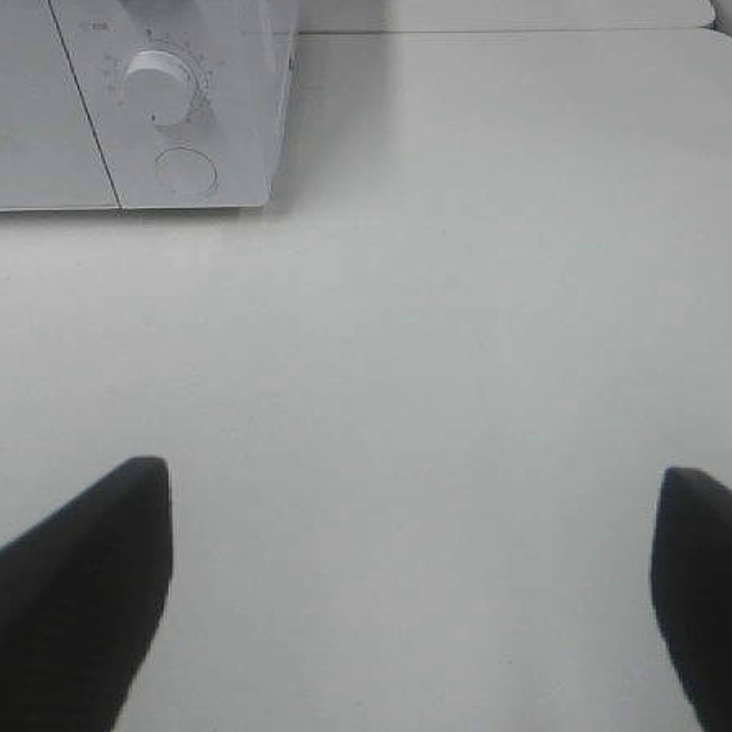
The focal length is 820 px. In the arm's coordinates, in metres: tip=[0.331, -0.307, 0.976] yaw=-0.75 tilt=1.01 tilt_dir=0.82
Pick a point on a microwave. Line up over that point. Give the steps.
Microwave: pixel (73, 71)
Where the gripper would land: below the image
Error right in the image: about -0.177 m
Error up in the image: about 0.323 m
Image right, in the arm's axes = (cos(yaw), sin(yaw)) = (cos(-0.75), sin(-0.75)) = (0.732, -0.682)
Image up, in the arm's axes = (-sin(yaw), cos(yaw)) = (0.682, 0.732)
Move = error right * image right + error up * image up = -0.177 * (0.732, -0.682) + 0.323 * (0.682, 0.732) = (0.091, 0.357) m
Goal = tip + move = (0.331, -0.307) + (0.091, 0.357) = (0.422, 0.050) m
Distance to move = sqrt(0.091^2 + 0.357^2) = 0.368 m
Lined up to begin with (within 0.02 m)? 0.368 >= 0.02, so no
